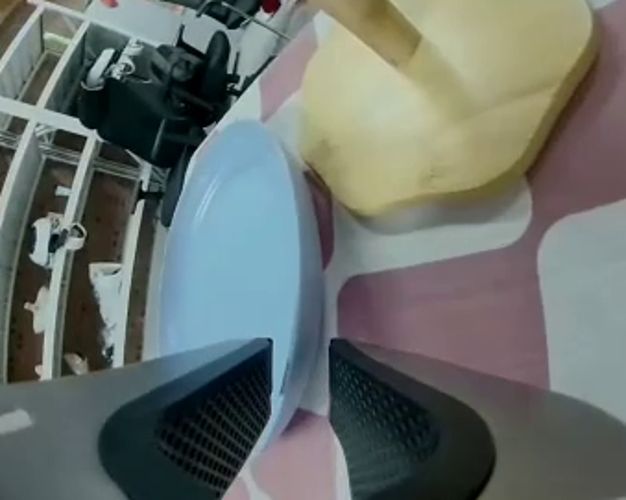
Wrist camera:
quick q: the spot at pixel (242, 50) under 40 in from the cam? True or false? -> false
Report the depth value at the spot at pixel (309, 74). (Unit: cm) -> Maybe 16.4 cm.
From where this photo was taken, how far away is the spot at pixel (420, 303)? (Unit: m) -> It's 0.104 m away.
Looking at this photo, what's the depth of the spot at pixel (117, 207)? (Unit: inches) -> Close to 80.8 in.
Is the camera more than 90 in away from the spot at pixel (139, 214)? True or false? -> false
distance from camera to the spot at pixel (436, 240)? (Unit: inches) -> Roughly 4.0 in.
